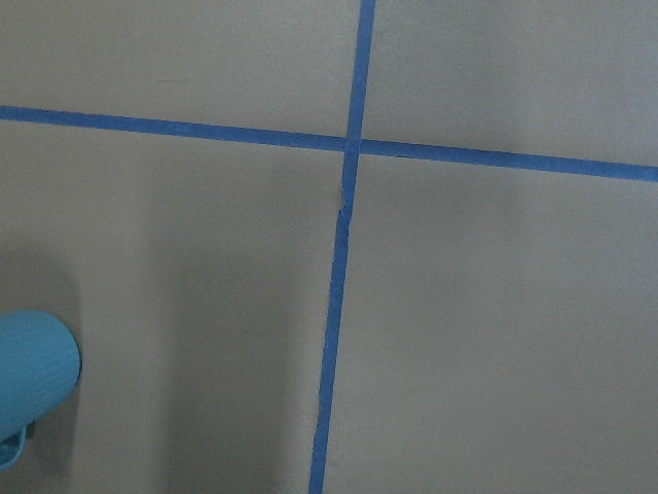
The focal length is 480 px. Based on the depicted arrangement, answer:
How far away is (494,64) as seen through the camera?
324mm

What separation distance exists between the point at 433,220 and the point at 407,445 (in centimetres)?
15.9

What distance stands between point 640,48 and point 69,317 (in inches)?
17.30

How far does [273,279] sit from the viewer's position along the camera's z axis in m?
0.34

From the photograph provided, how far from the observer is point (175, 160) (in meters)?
0.34

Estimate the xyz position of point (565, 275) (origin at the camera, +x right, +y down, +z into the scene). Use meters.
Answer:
(0.161, 0.020, 0.326)

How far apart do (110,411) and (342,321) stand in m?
0.18

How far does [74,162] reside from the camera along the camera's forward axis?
34.1cm

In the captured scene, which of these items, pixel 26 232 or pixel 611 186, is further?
pixel 26 232

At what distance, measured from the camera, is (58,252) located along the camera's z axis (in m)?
0.34

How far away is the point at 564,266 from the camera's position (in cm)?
32.6

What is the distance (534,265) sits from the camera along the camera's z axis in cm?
32.7

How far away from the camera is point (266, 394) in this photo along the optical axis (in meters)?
0.34

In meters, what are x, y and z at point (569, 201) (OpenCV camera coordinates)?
(0.163, -0.030, 0.324)

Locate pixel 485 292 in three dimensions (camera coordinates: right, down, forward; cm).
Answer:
(10.7, 3.3, 32.9)

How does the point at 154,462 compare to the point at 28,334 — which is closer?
the point at 28,334

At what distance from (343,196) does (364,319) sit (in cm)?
8.8

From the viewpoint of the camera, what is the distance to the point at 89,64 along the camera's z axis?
1.111 feet

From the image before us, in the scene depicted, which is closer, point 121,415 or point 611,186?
point 611,186

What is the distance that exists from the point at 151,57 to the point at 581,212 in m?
0.32

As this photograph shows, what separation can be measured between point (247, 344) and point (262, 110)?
0.542 ft
